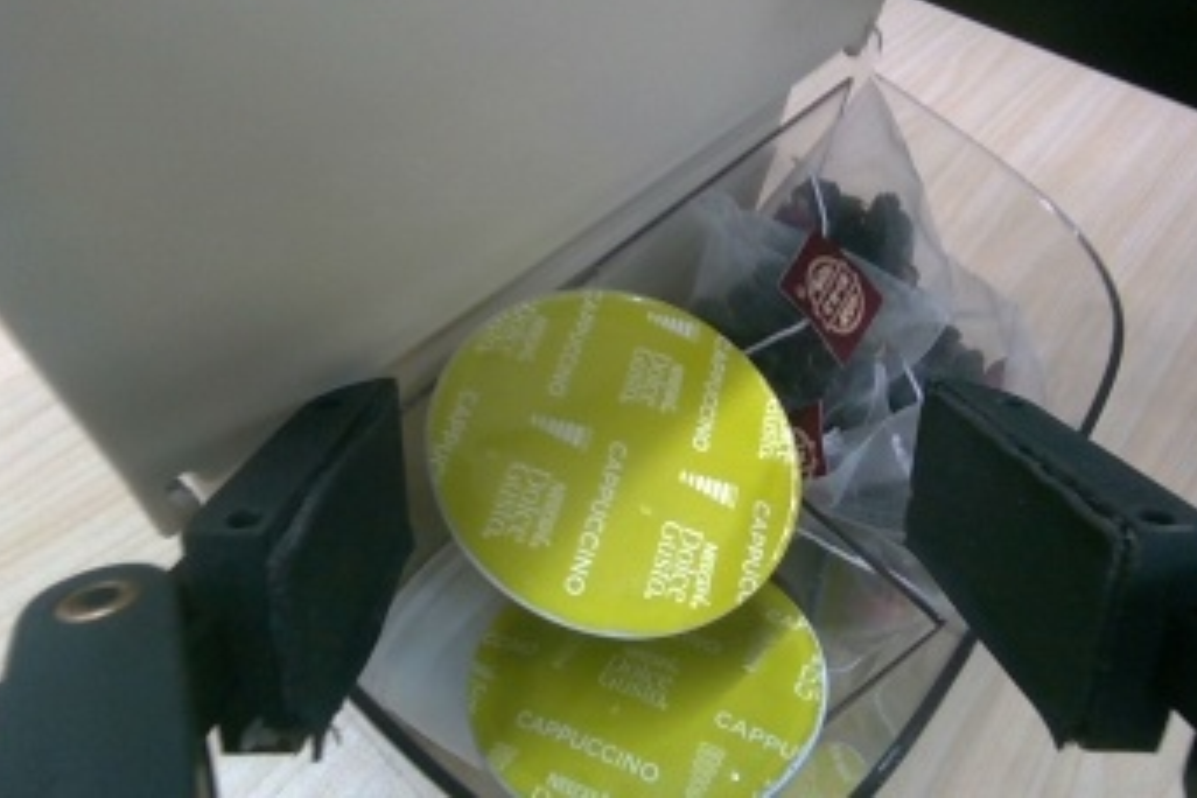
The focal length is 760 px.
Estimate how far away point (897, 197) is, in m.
0.168
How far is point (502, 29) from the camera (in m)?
0.090
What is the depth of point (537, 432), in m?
0.089
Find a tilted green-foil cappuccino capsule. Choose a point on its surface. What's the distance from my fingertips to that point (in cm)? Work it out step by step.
Where the fingertips would meet: at (649, 428), depth ≈ 11.4 cm
Tilted green-foil cappuccino capsule: at (614, 460), depth ≈ 8.7 cm
Forward = object depth - fingertip depth = 8.7 - 11.4 = -2.7 cm
Right of the fingertips ≈ -0.6 cm
Down from the fingertips ≈ 0.2 cm
Total distance = sqrt(forward^2 + right^2 + down^2) = sqrt((-2.7)^2 + (-0.6)^2 + 0.2^2) = 2.8 cm
